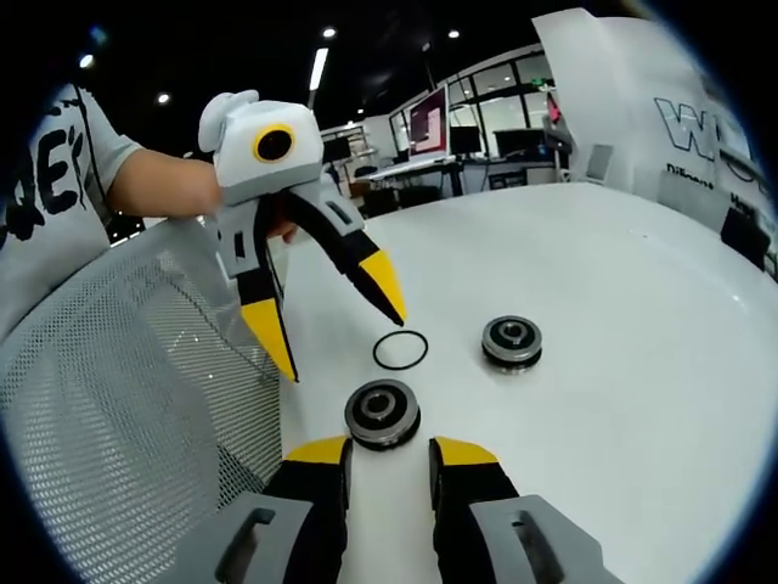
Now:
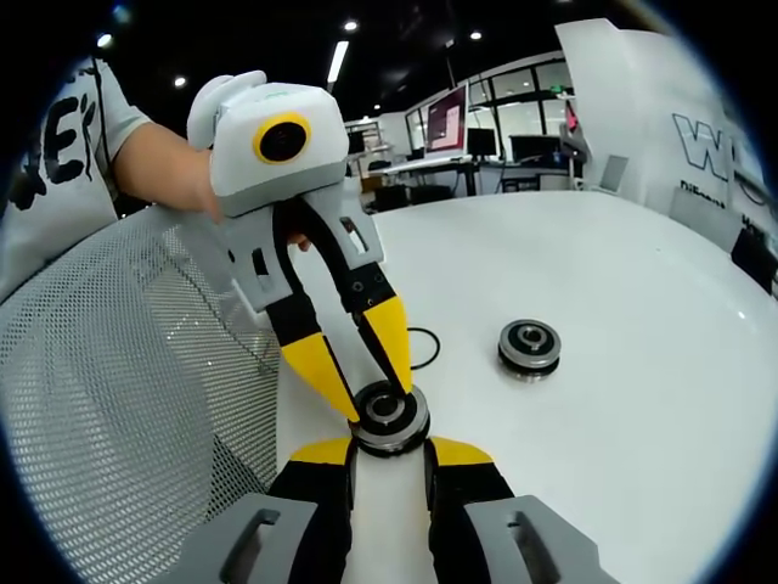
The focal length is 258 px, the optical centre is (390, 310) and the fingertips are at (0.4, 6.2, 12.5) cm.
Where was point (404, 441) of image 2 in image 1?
[397, 433]
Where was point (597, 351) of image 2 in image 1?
[580, 341]
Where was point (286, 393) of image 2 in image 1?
[285, 398]
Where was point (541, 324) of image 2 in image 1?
[522, 319]
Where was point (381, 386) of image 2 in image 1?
[373, 385]
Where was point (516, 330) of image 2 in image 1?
[497, 327]
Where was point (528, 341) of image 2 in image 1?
[509, 336]
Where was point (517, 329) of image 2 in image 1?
[498, 325]
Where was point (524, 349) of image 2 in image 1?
[506, 344]
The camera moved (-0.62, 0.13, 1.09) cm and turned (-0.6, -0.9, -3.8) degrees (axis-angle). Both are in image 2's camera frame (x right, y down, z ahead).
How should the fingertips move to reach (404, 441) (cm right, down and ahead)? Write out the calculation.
In image 1: (397, 433)
Lens distortion: too large to triangulate
Depth ≈ 11.0 cm
Right of the camera ≈ 0.6 cm
Down from the camera ≈ 6.1 cm
From the fingertips = (right, down, depth) − fingertips = (0.6, 6.1, 11.0) − (0.4, 6.2, 12.5) = (0.2, -0.1, -1.5) cm
Between the fingers? yes
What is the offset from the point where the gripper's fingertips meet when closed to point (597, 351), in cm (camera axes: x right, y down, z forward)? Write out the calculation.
In image 1: (580, 341)
Lens distortion: too large to triangulate
Depth ≈ 14.3 cm
Right of the camera ≈ 15.2 cm
Down from the camera ≈ 2.9 cm
From the fingertips = (right, down, depth) − fingertips = (15.2, 2.9, 14.3) − (0.4, 6.2, 12.5) = (14.8, -3.3, 1.8) cm
Between the fingers? no
